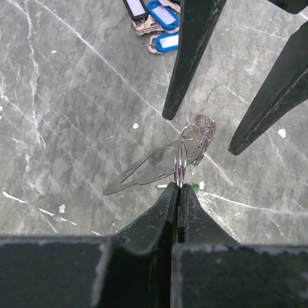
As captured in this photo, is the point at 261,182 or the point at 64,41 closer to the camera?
the point at 261,182

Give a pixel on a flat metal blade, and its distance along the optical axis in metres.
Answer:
(142,172), 0.292 metres

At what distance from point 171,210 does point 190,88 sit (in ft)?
0.753

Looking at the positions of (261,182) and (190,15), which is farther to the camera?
(261,182)

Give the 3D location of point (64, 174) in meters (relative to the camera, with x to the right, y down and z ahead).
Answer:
(-0.090, 0.021, 0.299)

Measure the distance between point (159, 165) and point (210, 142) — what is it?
0.196 ft

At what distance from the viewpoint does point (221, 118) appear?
29.7 cm

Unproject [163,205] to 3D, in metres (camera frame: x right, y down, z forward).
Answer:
(0.004, 0.020, 0.109)

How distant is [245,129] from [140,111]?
0.619 feet

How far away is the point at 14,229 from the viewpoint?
29.0 centimetres

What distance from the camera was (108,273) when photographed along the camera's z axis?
1.34 inches

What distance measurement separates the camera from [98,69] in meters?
0.323

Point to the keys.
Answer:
(191, 186)

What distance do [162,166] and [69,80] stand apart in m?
0.143

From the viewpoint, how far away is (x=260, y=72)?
0.306 meters

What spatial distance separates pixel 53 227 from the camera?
28.7 cm

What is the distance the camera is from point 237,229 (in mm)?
270

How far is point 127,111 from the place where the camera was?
0.309 meters

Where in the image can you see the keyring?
(206,136)

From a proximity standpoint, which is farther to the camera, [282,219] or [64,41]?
[64,41]
